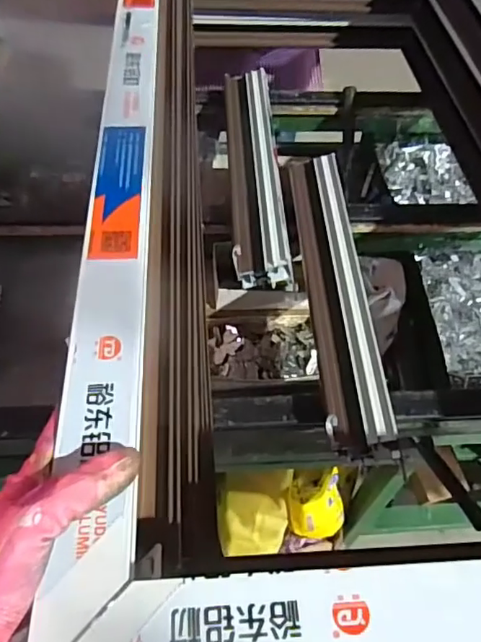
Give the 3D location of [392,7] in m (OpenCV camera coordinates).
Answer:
(0.317, -0.652, 1.106)

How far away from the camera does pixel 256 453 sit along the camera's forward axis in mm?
761

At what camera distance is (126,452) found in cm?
28.4

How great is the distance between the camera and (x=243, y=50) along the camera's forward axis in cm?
123.4

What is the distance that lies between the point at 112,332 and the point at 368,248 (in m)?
0.643

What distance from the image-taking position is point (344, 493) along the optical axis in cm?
106.8

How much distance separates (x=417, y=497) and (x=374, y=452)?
0.775 meters

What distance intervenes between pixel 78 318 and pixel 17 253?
75.9 centimetres

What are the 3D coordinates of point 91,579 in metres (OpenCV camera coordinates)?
(-0.071, 0.123, 0.263)

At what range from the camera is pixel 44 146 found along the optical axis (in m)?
1.196

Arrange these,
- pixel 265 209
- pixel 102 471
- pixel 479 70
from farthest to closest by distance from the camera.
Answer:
pixel 479 70
pixel 265 209
pixel 102 471

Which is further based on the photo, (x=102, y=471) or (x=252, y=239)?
(x=252, y=239)

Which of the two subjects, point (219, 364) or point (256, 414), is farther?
point (219, 364)

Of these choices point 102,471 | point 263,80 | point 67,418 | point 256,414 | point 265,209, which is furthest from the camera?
point 263,80

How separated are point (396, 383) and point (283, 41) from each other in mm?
826

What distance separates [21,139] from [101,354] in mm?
1015

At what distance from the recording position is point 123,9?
59.1 centimetres

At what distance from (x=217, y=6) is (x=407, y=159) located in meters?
0.514

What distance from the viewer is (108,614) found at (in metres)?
0.254

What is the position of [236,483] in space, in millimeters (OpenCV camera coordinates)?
(-8, 305, 1026)

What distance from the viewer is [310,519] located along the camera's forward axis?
102.6cm

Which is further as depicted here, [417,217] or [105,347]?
[417,217]

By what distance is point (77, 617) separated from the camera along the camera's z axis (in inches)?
9.96
